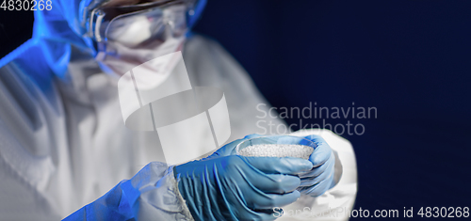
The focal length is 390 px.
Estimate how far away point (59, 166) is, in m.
0.52
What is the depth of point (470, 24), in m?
0.52
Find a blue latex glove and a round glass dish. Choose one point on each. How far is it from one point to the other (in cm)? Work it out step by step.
Blue latex glove: pixel (318, 169), depth ~ 51.0 cm
Round glass dish: pixel (276, 147), depth ~ 46.3 cm
Offset across the image ~ 6.9 cm
Depth offset = 51.0 - 46.3 = 4.7 cm
Distance = sqrt(offset across the image**2 + depth offset**2) = sqrt(6.9**2 + 4.7**2) = 8.3 cm
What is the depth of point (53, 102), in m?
0.54
